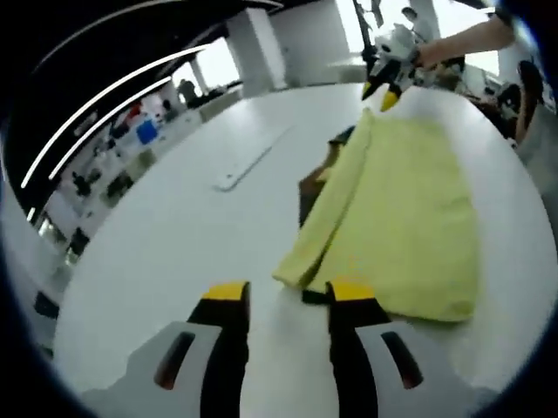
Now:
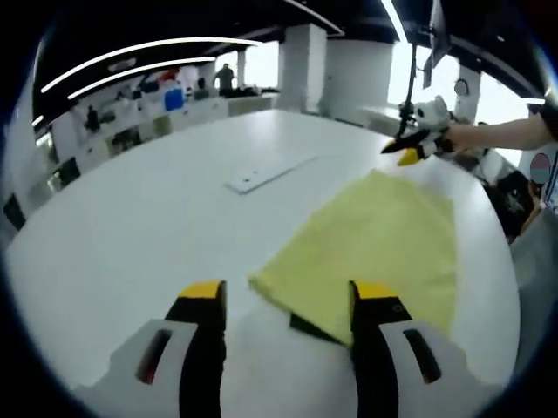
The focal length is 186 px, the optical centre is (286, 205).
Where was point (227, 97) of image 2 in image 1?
[195, 107]
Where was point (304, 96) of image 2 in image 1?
[269, 76]
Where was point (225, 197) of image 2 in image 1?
[215, 199]
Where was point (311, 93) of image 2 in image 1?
[275, 71]
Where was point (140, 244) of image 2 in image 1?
[155, 273]
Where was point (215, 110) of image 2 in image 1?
[189, 123]
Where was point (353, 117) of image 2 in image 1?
[323, 78]
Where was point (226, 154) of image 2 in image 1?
[207, 160]
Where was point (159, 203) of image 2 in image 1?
[161, 229]
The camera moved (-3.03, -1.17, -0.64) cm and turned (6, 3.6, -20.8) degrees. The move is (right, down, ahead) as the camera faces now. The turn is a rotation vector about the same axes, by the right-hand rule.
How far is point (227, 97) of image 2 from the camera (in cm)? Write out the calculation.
Same point in image 1: (195, 107)
Lens distortion: too large to triangulate
Estimated depth: about 228.8 cm
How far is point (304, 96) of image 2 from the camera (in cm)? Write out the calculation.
Same point in image 1: (269, 76)
Lens distortion: too large to triangulate
Estimated depth: about 365.4 cm
